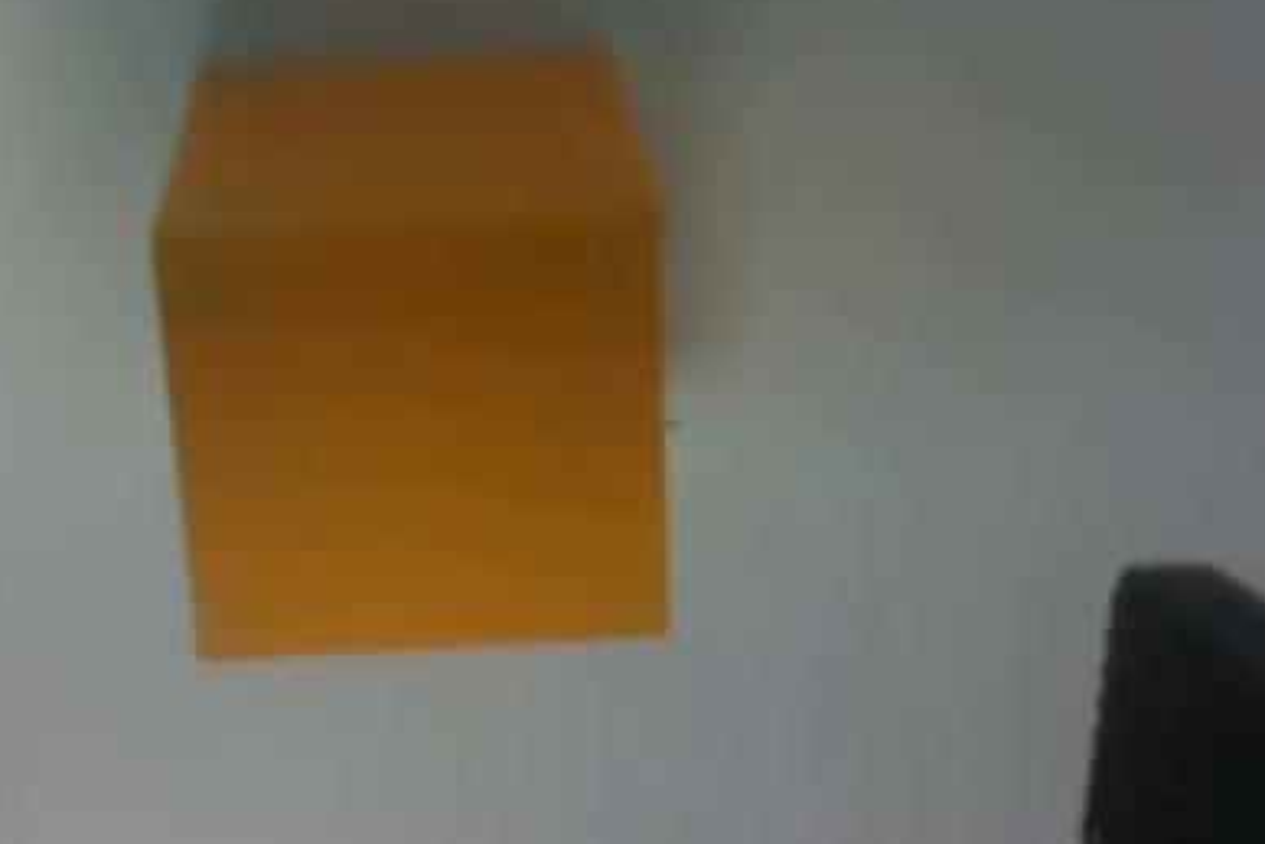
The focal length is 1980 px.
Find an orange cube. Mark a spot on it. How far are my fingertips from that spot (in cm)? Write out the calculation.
Where the fingertips would meet: at (426, 682), depth ~ 12.0 cm
Orange cube: at (402, 252), depth ~ 15.6 cm
Ahead = object depth - fingertip depth = 15.6 - 12.0 = 3.6 cm
Right of the fingertips ~ -0.1 cm
Down from the fingertips ~ -2.5 cm
Distance = sqrt(ahead**2 + right**2 + down**2) = sqrt(3.6**2 + (-0.1)**2 + (-2.5)**2) = 4.4 cm
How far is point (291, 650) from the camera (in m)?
0.168
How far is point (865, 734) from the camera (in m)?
0.219
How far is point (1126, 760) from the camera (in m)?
0.115
